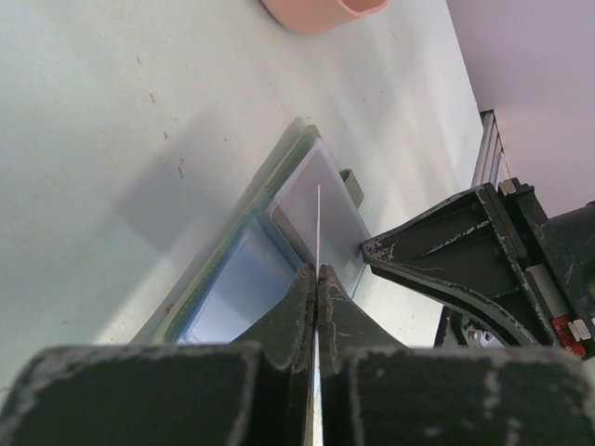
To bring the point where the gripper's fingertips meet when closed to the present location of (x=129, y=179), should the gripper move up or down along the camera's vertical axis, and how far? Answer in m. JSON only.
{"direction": "up", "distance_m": 0.035}

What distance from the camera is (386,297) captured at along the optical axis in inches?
12.03

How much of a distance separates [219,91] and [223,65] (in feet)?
0.046

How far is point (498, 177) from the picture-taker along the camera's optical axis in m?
0.618

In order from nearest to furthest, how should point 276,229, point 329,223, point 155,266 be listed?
point 155,266 < point 276,229 < point 329,223

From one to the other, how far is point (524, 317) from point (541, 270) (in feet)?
0.088

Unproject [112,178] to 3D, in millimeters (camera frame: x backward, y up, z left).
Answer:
(-150, 16, 67)

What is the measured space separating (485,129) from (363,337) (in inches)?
24.67

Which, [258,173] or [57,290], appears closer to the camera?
[57,290]

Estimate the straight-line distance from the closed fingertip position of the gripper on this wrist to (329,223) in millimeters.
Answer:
88

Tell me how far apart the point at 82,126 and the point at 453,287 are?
19.0cm

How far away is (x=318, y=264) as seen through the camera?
0.226m

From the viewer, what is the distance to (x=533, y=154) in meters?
0.663

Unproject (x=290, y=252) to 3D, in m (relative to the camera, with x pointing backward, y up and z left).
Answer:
(-0.209, -0.015, 0.003)

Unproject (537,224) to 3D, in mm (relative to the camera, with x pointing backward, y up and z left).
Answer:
(-203, -1, -127)

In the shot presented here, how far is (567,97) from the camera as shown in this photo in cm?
57.5

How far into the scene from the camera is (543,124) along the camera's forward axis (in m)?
0.621

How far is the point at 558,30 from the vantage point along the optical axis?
1.714ft

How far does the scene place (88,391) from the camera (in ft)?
0.106

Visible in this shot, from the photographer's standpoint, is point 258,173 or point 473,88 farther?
point 473,88

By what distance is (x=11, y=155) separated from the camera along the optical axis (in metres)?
0.127

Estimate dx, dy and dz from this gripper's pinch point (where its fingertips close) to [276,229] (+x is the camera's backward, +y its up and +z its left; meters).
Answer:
(-0.052, 0.015, 0.018)

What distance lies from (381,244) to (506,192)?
7.9cm

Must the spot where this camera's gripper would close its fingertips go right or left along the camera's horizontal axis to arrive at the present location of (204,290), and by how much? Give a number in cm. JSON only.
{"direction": "left", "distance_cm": 4.7}

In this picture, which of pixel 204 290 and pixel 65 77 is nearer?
pixel 65 77

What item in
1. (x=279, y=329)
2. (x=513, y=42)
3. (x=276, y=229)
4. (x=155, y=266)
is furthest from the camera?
(x=513, y=42)

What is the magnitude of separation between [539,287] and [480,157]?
1.342ft
